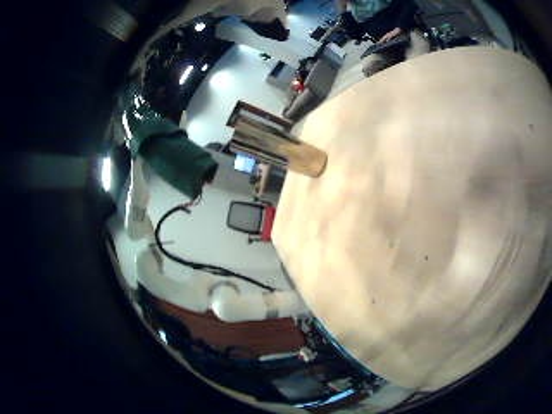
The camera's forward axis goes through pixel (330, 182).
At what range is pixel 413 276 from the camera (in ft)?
0.464

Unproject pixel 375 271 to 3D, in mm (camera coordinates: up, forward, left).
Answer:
(-156, 190, -76)

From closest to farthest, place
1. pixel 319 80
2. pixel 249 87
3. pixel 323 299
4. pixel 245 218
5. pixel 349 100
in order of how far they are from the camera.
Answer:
pixel 323 299
pixel 349 100
pixel 245 218
pixel 319 80
pixel 249 87

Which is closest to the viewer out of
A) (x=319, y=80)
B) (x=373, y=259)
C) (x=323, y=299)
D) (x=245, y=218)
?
(x=373, y=259)

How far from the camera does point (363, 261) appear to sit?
21.5cm

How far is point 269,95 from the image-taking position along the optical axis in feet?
10.161

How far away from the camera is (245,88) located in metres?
2.671

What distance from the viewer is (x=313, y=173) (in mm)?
401

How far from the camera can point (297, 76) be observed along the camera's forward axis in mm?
2310

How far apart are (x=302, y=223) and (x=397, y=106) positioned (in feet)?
1.433

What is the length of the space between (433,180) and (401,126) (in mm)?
129

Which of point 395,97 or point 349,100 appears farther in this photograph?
point 349,100

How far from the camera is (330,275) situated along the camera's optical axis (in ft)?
0.864

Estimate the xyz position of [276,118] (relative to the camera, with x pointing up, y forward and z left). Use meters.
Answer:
(1.839, 3.308, 1.572)

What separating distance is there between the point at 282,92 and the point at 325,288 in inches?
177.19

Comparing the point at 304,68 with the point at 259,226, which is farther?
the point at 304,68

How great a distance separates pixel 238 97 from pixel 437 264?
4387mm

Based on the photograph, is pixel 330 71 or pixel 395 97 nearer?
pixel 395 97

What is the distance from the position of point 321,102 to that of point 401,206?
2940mm

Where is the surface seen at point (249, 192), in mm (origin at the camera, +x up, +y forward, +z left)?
(-179, 2050, 1460)

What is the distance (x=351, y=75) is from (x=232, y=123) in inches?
120.40

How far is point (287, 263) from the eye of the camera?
439 millimetres

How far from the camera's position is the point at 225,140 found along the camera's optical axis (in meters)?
2.624
